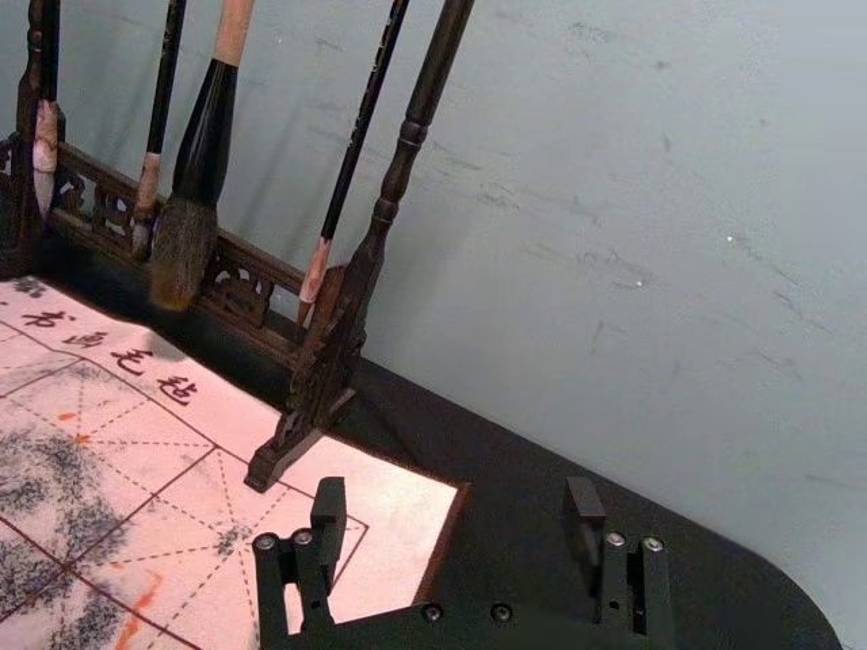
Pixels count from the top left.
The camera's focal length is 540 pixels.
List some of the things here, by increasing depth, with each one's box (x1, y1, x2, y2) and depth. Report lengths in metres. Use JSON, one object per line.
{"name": "white calligraphy felt mat", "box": [0, 278, 461, 650], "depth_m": 0.250}
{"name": "black calligraphy brush", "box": [150, 0, 255, 311], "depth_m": 0.288}
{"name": "black calligraphy brush", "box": [131, 0, 187, 260], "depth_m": 0.315}
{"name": "black calligraphy brush", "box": [33, 0, 60, 219], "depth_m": 0.319}
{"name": "dark wooden brush stand", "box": [0, 0, 473, 492], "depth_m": 0.430}

